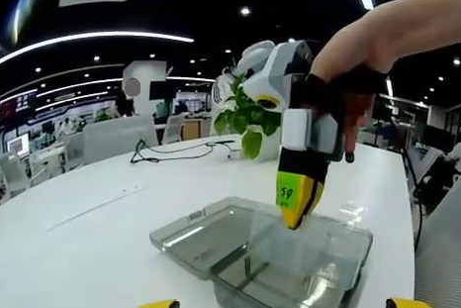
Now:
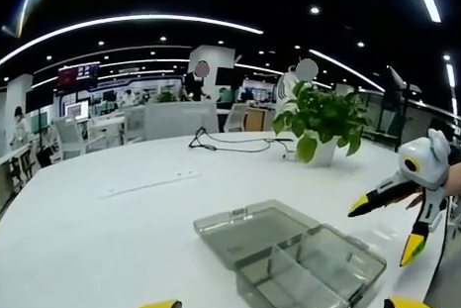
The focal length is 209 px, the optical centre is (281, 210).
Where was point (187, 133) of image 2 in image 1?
[127, 150]
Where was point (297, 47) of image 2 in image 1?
[227, 51]
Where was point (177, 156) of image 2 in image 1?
[121, 174]
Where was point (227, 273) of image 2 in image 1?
[201, 284]
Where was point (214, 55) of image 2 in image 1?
[146, 70]
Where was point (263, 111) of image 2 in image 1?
[199, 120]
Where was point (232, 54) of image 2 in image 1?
[164, 67]
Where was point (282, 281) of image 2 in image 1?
[266, 279]
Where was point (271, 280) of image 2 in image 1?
[254, 281]
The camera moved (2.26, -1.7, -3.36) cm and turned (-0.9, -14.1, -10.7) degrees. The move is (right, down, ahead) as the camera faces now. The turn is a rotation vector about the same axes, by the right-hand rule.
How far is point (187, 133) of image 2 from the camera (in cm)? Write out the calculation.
Same point in image 1: (127, 150)
Lens distortion: too large to triangulate
Estimated depth: about 104.6 cm
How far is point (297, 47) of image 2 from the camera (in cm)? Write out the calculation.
Same point in image 1: (227, 51)
Lens distortion: too large to triangulate
Estimated depth: about 404.3 cm
